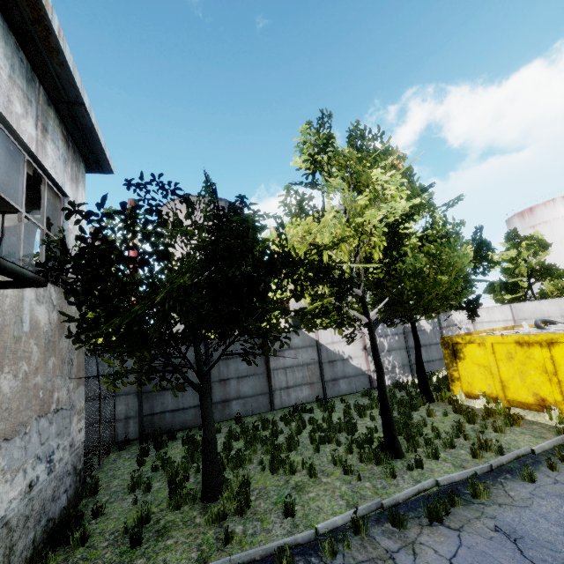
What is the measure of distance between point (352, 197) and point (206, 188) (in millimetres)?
3813

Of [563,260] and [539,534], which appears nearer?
[539,534]

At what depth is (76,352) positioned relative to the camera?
24.9 ft

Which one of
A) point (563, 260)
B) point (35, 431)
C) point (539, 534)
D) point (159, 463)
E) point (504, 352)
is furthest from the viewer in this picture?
point (563, 260)

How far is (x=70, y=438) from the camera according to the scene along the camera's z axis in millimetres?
6949

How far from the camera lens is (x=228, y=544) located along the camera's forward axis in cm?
518

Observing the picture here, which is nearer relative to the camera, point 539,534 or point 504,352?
point 539,534

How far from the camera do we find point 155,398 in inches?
485

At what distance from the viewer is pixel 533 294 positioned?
64.6 ft

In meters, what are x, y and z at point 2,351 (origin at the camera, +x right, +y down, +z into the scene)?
(-4.54, 1.12, 4.57)

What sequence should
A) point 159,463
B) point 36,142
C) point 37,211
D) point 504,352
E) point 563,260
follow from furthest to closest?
1. point 563,260
2. point 504,352
3. point 159,463
4. point 37,211
5. point 36,142

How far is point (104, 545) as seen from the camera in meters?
5.57

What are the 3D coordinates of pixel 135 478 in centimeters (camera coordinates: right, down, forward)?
(-399, 536, 767)

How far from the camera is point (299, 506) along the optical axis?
605cm

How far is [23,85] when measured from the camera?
5.70 metres

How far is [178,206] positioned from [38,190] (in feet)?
250

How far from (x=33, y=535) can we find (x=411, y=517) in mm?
6971

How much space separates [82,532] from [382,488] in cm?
632

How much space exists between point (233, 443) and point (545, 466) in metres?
8.72

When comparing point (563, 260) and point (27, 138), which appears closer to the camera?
point (27, 138)

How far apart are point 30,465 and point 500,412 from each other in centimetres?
1296

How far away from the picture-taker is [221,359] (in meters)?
13.4

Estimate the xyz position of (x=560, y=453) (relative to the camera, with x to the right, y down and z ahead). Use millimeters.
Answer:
(6325, 3887, 6395)
